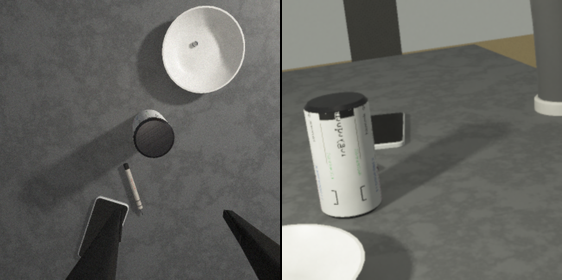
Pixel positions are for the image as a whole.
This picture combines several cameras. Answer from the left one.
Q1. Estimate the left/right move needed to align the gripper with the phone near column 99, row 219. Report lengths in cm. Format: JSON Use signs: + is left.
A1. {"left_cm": 10.3}

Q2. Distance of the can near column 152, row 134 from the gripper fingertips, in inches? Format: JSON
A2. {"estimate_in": 10.2}

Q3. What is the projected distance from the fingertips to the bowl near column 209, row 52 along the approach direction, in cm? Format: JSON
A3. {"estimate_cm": 38.1}

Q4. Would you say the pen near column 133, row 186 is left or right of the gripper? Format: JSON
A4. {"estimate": "left"}

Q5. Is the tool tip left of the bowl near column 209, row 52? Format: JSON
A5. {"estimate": true}

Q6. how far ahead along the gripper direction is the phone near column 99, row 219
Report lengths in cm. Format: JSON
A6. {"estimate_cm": 36.8}

